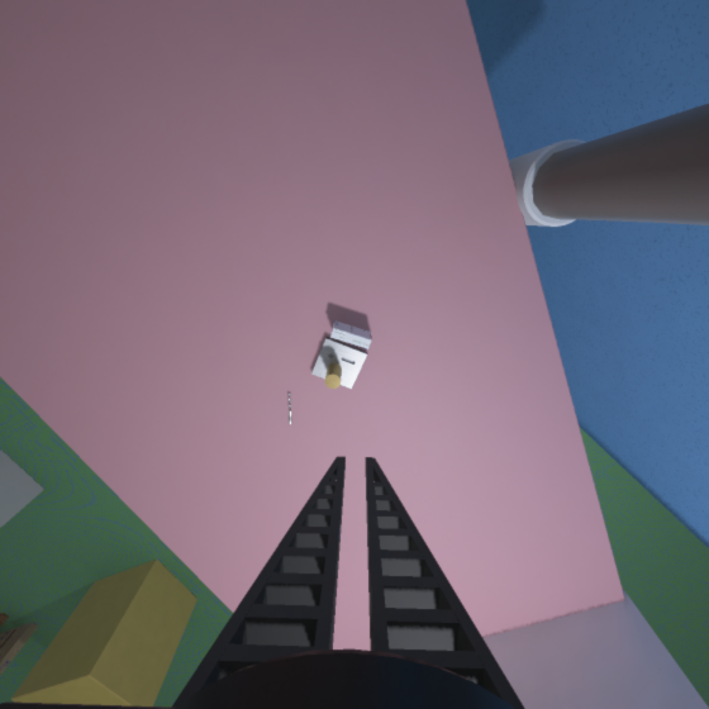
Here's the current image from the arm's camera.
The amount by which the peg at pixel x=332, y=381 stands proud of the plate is 3.7 cm.
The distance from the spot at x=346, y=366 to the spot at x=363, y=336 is 6.2 cm.
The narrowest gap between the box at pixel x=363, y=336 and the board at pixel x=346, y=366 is 1.3 cm.
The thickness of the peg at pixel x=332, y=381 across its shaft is 2.2 cm.
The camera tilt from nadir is 23 degrees.
